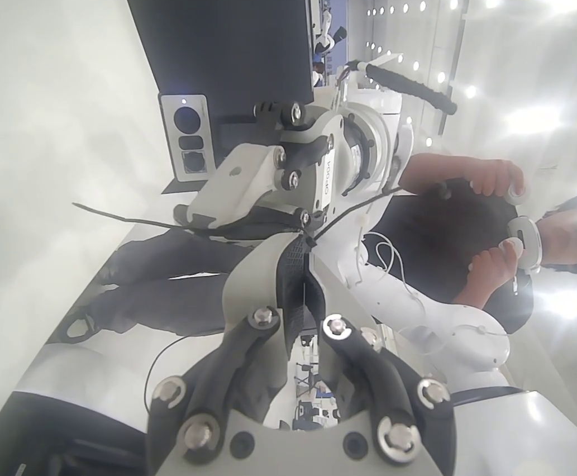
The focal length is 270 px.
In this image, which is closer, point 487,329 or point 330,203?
point 330,203

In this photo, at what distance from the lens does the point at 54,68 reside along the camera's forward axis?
272mm

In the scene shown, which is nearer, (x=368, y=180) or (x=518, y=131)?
(x=368, y=180)

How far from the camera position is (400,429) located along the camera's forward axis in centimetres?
5.5

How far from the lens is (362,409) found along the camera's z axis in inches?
2.70

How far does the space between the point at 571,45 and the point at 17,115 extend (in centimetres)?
526.7

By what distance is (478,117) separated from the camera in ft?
15.026

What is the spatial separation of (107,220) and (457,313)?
55.0cm

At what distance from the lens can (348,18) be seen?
588.4 cm

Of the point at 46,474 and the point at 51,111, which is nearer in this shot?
the point at 51,111

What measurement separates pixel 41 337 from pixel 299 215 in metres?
0.266

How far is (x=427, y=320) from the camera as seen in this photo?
44.5 cm

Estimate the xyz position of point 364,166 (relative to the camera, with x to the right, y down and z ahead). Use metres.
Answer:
(0.062, -0.058, 0.219)

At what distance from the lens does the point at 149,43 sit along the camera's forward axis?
60.9 cm

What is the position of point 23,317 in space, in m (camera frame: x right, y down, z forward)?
(-0.228, 0.068, 0.222)

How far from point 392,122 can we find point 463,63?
631.4 cm

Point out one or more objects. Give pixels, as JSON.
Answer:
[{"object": "zip tie", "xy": [142, 222]}]

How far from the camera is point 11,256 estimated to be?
0.219m
